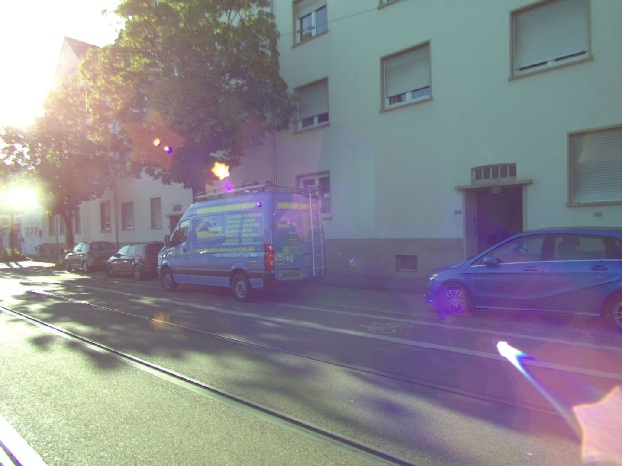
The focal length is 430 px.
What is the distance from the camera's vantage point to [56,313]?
869cm

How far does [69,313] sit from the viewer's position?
8.83 metres

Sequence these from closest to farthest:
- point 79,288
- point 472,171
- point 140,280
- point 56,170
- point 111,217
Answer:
point 472,171 < point 79,288 < point 140,280 < point 56,170 < point 111,217

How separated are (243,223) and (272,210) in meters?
0.95

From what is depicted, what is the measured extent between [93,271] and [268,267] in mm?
15946

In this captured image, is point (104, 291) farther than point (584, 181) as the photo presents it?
Yes

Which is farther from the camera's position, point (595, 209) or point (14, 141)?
point (14, 141)

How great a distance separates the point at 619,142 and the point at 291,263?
7.64 m

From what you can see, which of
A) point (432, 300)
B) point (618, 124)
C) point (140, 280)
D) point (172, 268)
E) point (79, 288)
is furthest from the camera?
point (140, 280)

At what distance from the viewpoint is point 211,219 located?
1133cm

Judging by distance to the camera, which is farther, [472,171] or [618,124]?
[472,171]

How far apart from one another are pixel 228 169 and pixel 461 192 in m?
8.05

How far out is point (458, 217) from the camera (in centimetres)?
1169

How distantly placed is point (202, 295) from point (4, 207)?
30551 millimetres

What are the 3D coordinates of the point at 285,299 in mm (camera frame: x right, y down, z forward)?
(-621, 1595, 10677)

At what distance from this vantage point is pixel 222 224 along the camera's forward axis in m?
11.0

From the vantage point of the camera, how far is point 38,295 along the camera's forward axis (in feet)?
39.6

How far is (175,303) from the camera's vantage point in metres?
10.1

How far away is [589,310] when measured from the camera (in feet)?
21.3

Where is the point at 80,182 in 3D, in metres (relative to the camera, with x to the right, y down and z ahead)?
(-12.07, -2.58, 22.87)

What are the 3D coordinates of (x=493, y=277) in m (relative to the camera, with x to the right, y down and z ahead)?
(3.16, 0.75, 7.44)

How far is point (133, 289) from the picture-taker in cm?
1321

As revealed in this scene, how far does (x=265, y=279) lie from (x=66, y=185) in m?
19.9
